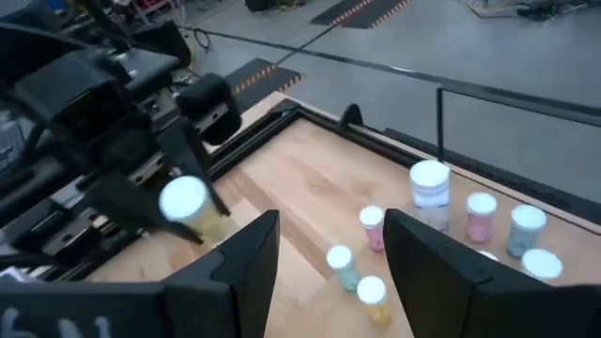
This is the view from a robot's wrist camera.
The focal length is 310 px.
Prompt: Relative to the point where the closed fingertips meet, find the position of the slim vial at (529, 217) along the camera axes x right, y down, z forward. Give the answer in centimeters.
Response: 20.1, 2.6, 17.7

